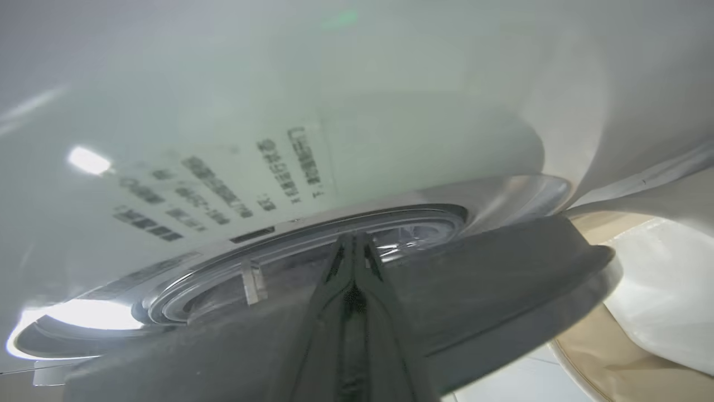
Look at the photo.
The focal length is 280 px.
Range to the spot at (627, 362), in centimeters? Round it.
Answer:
34 centimeters
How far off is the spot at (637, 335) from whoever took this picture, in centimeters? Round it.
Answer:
35 centimeters
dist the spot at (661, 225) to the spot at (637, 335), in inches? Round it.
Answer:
6 inches
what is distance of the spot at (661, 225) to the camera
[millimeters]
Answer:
320 millimeters
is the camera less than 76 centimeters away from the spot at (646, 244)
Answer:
yes
